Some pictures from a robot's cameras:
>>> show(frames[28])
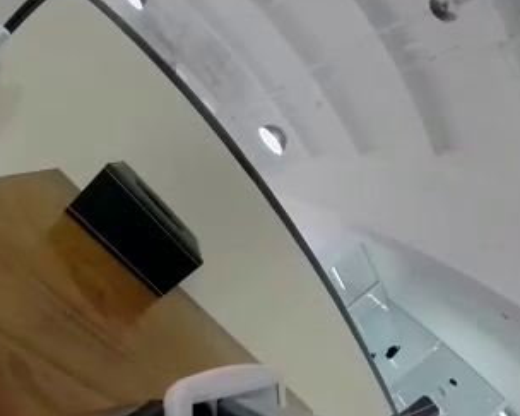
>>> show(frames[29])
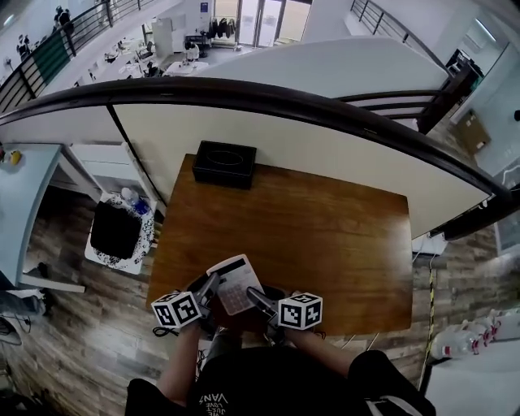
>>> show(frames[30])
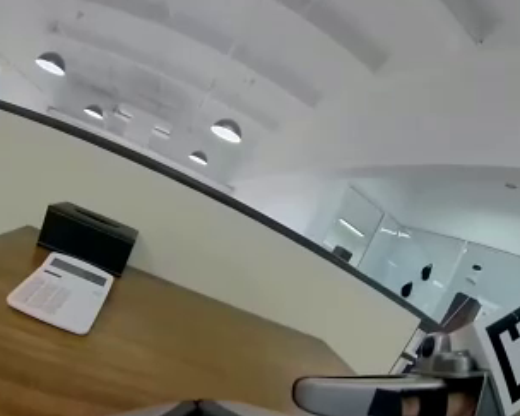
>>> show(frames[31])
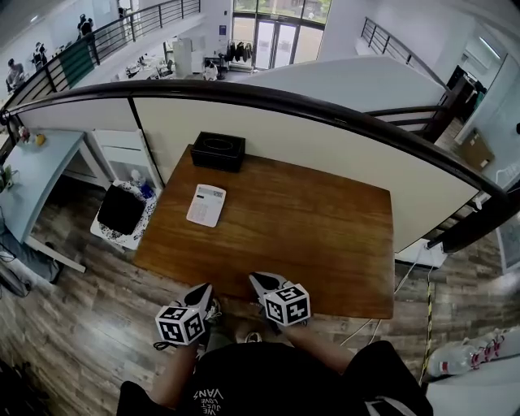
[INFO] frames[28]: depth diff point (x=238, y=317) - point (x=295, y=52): -3.197 m
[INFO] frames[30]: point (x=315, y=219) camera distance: 4.200 m
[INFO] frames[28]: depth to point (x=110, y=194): 0.319 m
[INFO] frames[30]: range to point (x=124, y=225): 0.579 m
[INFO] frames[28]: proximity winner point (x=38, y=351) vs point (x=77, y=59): point (x=38, y=351)
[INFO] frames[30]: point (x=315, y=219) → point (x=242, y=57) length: 2.706 m
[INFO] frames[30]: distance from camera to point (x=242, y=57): 3.871 m
